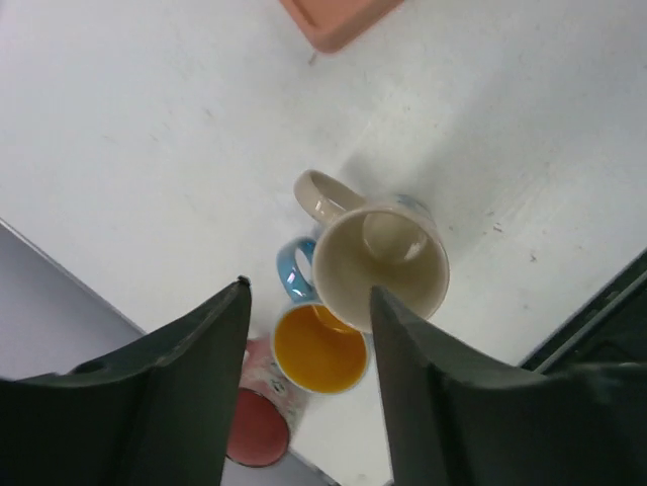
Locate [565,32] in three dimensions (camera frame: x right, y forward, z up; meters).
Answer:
(0.198, 0.319, 0.174)

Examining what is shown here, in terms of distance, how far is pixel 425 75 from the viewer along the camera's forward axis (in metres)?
0.353

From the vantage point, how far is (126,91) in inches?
16.98

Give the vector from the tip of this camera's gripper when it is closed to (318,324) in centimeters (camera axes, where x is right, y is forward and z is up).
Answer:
(0.2, 26.8, -6.3)

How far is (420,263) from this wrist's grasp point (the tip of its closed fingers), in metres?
0.239

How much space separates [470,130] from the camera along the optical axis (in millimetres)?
355

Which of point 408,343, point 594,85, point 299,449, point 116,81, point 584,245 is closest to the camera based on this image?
point 408,343

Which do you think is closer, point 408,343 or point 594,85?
point 408,343

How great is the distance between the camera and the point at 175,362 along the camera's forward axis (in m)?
0.078

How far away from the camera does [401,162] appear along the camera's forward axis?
14.88 inches

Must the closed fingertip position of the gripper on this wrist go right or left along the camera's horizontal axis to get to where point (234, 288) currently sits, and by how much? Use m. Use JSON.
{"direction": "left", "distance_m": 0.025}

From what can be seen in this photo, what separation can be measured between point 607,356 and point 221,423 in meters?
0.399

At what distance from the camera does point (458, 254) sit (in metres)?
0.386

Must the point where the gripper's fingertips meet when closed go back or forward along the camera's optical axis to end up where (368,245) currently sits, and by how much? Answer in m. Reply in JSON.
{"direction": "forward", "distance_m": 0.251}

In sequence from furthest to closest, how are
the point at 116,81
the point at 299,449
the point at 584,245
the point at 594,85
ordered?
the point at 299,449 > the point at 116,81 > the point at 584,245 > the point at 594,85

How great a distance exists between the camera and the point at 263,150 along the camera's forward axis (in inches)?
16.12

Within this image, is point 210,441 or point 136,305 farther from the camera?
point 136,305

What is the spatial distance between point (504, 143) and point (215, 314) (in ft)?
1.077

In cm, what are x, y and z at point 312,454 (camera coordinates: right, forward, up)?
(-1.1, 49.5, -25.8)

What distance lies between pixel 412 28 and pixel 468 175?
13.9 cm

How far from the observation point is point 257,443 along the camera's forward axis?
1.197 feet

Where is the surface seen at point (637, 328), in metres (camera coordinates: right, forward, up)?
(0.290, 0.360, -0.074)

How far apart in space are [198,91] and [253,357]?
28.0 centimetres

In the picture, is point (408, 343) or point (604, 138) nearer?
point (408, 343)

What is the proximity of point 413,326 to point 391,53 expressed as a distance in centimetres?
32.4

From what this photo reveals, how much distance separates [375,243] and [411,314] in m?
0.295

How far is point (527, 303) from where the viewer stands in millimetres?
382
